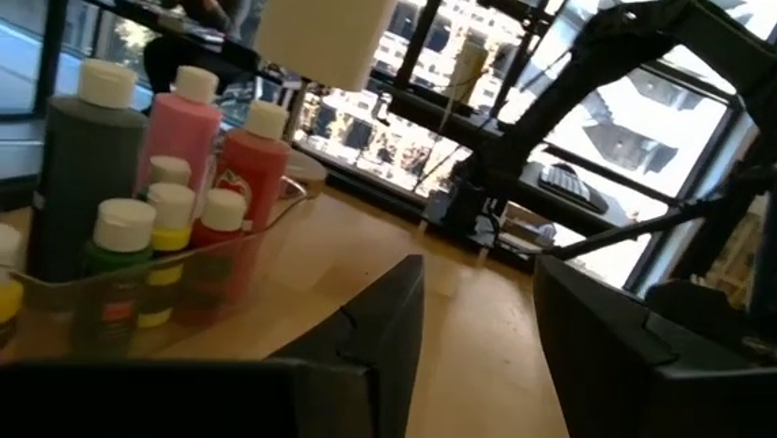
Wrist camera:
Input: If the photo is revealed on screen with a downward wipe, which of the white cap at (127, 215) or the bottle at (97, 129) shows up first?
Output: the bottle
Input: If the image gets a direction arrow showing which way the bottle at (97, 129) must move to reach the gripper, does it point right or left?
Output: right
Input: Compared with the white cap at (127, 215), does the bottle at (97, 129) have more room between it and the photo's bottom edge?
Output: yes
